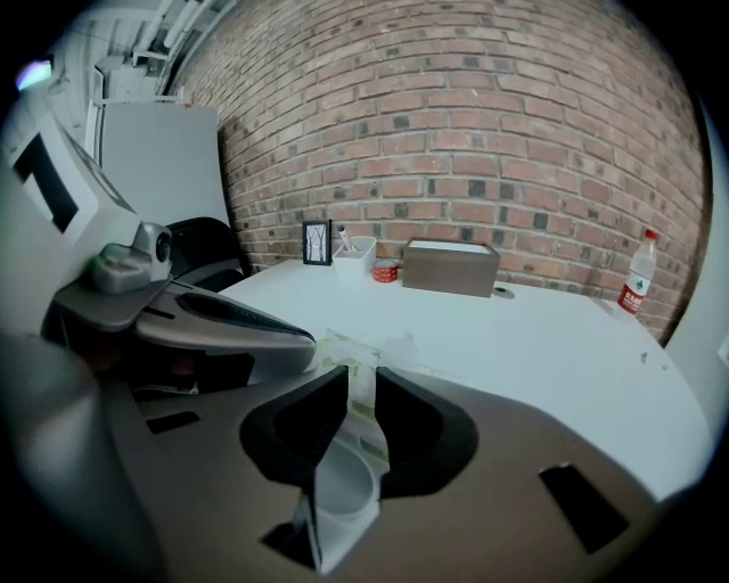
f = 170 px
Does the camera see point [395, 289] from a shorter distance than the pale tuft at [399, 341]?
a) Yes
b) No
b)
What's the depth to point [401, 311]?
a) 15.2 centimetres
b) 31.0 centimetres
b)
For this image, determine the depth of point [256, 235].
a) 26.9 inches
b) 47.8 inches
a)
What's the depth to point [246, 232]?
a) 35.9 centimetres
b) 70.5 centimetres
b)
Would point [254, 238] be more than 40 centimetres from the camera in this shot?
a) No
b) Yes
b)
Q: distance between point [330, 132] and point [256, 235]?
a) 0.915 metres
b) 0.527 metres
b)
